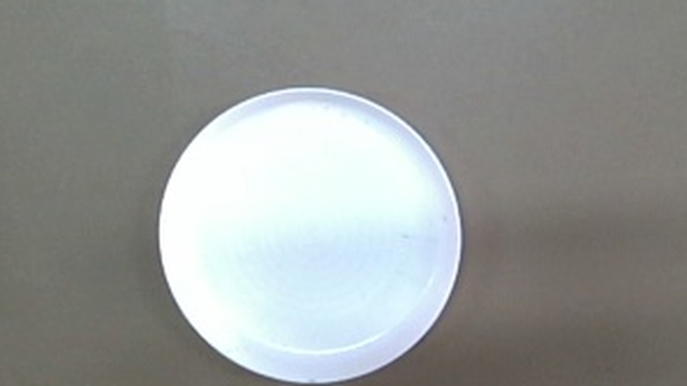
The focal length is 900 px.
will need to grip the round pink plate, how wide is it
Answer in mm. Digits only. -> 185
